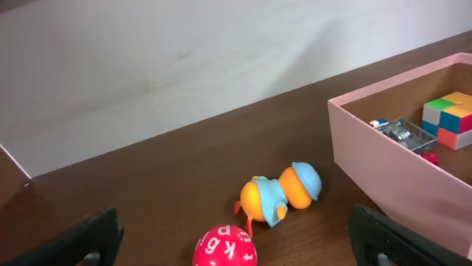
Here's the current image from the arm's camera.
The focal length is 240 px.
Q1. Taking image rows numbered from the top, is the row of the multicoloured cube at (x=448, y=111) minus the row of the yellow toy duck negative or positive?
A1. Negative

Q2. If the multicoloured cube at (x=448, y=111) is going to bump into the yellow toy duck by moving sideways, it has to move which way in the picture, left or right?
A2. Left

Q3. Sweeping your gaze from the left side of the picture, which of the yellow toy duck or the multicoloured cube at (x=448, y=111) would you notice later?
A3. The multicoloured cube

